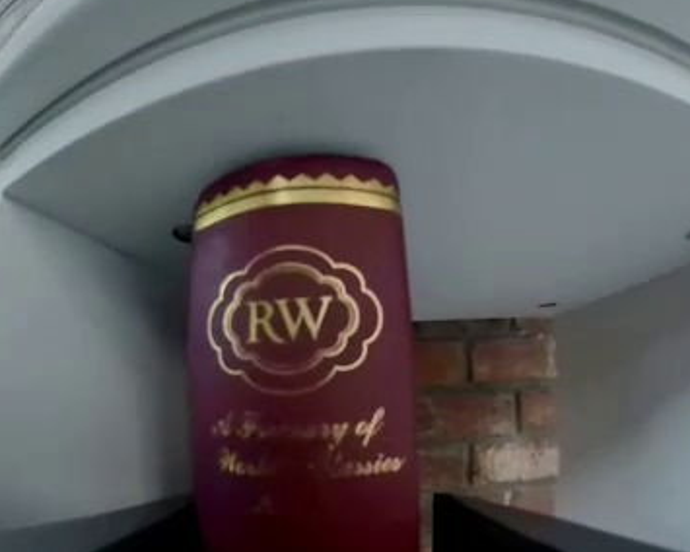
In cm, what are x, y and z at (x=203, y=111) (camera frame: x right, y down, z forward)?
(-2.4, -3.0, 4.8)

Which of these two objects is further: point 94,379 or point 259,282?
point 94,379

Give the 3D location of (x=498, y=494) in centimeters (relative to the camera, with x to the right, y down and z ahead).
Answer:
(17.9, 23.4, 24.7)

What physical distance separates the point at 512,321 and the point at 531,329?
2.5 centimetres

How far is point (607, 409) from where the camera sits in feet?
0.489

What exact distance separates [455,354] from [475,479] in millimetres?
144

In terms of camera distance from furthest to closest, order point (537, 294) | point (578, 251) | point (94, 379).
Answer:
1. point (537, 294)
2. point (578, 251)
3. point (94, 379)

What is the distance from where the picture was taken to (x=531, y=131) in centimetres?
5.3

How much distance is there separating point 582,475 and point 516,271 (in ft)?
0.604

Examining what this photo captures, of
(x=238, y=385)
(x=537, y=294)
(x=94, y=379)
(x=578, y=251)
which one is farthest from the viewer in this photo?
(x=537, y=294)

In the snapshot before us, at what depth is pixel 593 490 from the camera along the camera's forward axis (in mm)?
138

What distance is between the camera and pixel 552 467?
246 mm

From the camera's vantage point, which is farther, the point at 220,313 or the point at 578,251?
the point at 578,251

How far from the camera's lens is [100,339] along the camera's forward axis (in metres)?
0.077

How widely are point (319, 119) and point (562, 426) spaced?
0.285m

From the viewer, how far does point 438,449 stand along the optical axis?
0.902 ft

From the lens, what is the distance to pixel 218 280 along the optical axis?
5.1 cm

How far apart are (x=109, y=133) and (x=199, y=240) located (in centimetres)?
2.8

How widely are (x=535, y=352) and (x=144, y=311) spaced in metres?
0.360

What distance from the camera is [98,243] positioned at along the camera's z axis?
82 millimetres

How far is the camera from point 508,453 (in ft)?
0.859

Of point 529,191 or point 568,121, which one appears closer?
point 568,121

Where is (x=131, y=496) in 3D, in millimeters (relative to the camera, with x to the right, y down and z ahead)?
(-78, 74, 70)
